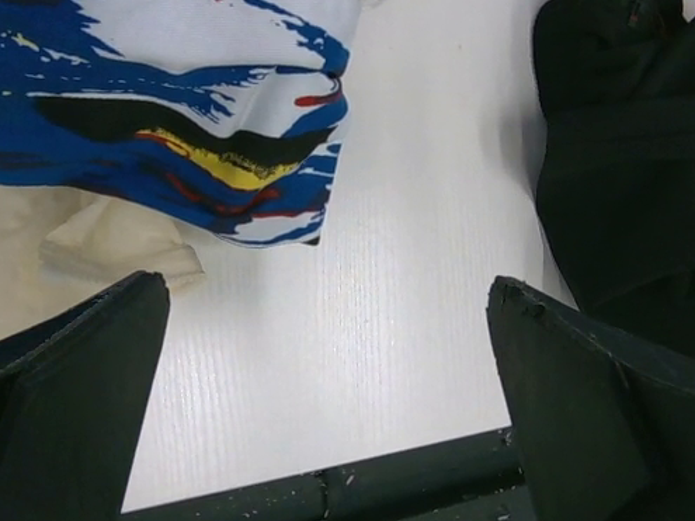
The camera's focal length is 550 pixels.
**How much do the fingers need to go left or right to get in line with the black cloth at (x=663, y=184) in meters? Return JSON. Positive means right.**
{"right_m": 0.203}

**how far is the black cloth at (x=663, y=184) in front of gripper along the direction its pointing
I need it in meters. Return JSON.**
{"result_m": 0.146}

